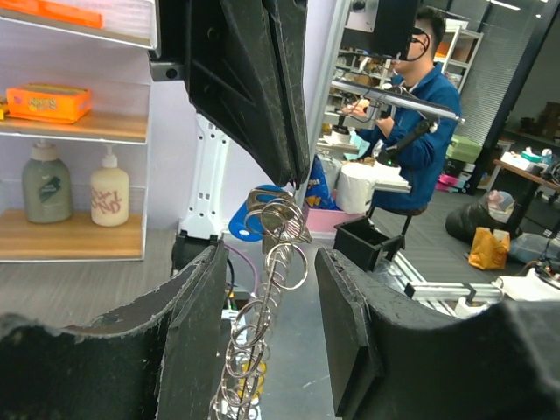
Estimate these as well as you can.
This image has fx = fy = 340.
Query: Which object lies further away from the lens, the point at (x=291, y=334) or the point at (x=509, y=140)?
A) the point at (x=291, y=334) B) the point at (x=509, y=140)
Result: B) the point at (x=509, y=140)
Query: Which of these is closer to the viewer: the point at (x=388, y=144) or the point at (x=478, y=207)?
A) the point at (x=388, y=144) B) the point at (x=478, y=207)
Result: A) the point at (x=388, y=144)
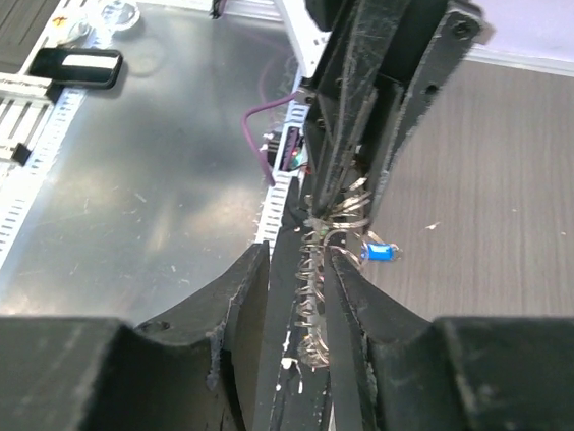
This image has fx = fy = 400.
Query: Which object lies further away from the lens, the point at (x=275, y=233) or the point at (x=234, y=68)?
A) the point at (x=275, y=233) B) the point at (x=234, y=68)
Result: B) the point at (x=234, y=68)
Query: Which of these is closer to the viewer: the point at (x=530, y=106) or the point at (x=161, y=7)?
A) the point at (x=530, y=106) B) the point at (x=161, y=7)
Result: A) the point at (x=530, y=106)
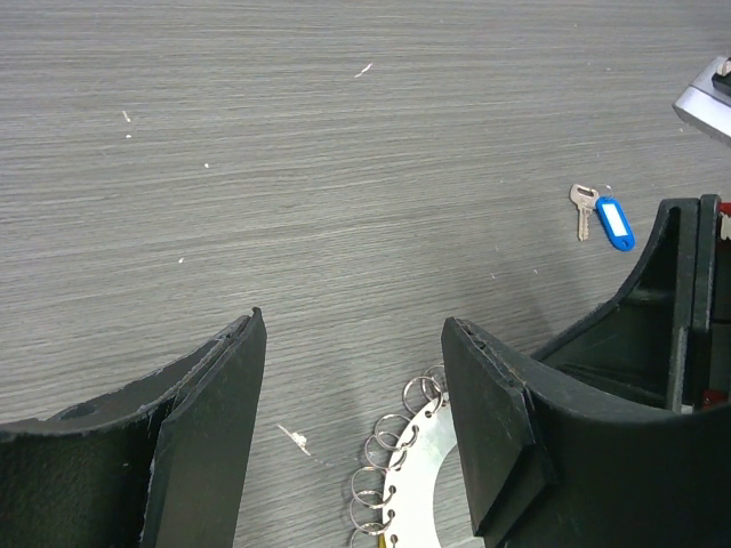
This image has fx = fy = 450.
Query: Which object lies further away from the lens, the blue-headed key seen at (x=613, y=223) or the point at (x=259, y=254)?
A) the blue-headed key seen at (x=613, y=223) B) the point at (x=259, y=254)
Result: A) the blue-headed key seen at (x=613, y=223)
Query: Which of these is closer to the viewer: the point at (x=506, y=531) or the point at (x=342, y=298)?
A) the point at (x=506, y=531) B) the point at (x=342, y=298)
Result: A) the point at (x=506, y=531)
